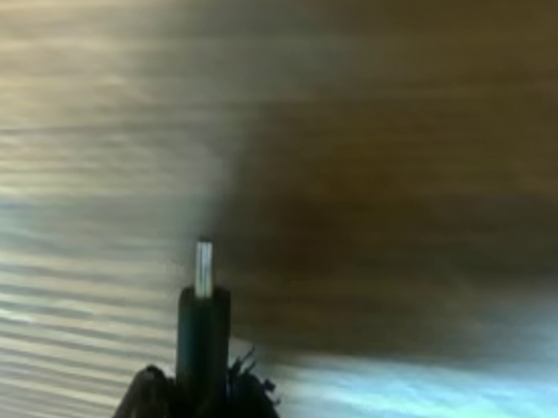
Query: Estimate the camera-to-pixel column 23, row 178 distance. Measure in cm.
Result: Somewhere near 10.9 cm.
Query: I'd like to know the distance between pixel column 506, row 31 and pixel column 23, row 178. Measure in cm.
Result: Straight line: 7.8 cm.
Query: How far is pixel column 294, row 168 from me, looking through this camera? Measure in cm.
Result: Roughly 9.2 cm.
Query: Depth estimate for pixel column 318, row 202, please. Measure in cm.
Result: Around 9.3 cm.
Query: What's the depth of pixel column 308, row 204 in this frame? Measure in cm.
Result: The depth is 9.4 cm.
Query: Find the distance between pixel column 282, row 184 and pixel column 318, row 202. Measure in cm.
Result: 0.6 cm or so.
